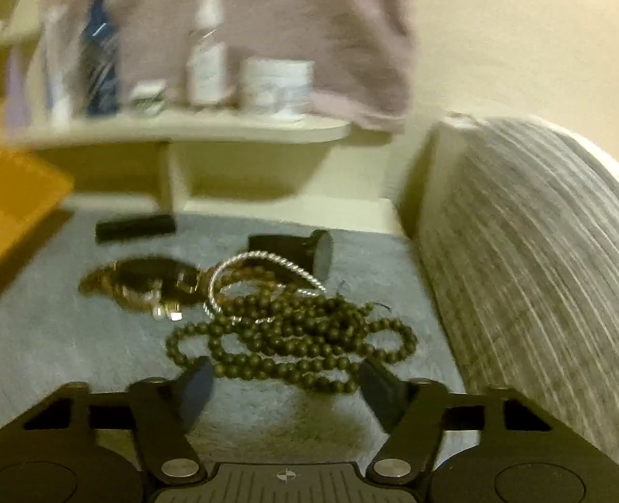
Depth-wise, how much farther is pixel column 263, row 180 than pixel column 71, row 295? Approx. 7.6 inches
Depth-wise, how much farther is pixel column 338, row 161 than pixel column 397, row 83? Approx. 2.7 inches
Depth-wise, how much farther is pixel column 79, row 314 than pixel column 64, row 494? Approx. 7.0 inches
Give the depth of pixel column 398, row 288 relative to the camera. Approx. 11.2 inches
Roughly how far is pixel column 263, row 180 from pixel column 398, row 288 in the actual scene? Approx. 8.6 inches
